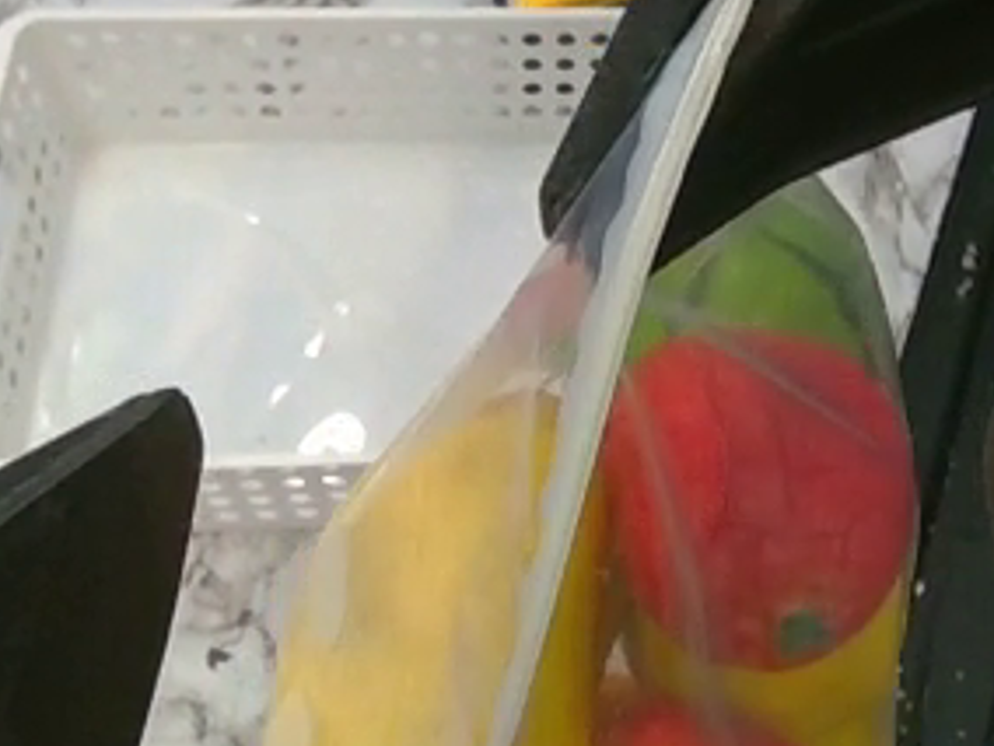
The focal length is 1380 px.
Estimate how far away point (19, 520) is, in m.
0.107
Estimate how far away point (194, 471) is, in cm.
14.9
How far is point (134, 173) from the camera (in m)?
0.628
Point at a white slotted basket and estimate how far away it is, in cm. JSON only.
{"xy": [264, 211], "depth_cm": 62.1}
